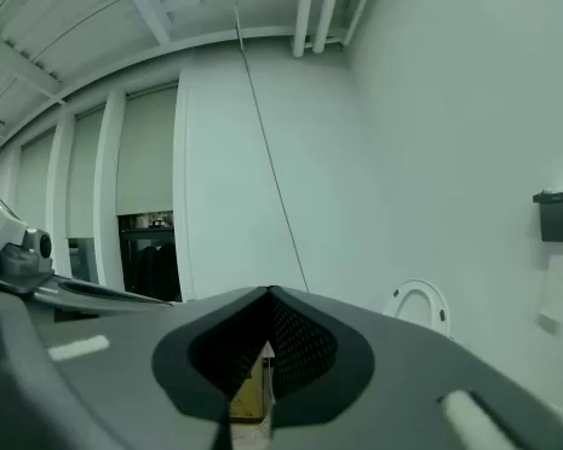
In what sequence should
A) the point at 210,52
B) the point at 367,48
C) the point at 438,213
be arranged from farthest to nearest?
the point at 210,52, the point at 367,48, the point at 438,213

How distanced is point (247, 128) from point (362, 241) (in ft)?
3.847

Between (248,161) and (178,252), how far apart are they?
831 millimetres

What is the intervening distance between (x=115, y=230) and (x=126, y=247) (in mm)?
195

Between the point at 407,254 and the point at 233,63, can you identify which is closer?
the point at 407,254

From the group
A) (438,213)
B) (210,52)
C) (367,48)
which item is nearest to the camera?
(438,213)

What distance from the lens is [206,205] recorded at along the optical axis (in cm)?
122.4

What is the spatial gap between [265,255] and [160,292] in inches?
38.19

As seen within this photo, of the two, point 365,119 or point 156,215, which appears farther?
point 156,215

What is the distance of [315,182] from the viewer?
124.5 cm

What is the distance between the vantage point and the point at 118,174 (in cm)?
132.8

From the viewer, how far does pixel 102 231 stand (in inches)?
47.10

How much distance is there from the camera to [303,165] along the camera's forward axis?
1.237m

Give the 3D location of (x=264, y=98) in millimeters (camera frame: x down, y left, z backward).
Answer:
(-973, 123, -1211)

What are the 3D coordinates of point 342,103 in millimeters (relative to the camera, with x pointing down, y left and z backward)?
(-952, -496, -1235)

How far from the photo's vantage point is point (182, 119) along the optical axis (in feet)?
3.886

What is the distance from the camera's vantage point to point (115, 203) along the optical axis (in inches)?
53.17

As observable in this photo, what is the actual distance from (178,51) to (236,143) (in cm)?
121.3

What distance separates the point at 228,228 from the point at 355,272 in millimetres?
955

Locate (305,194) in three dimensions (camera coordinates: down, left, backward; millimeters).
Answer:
(-211, -168, -1245)

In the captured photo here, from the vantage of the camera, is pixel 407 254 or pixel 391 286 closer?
pixel 407 254

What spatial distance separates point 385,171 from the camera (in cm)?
116.2

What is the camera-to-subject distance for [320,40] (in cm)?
101.8
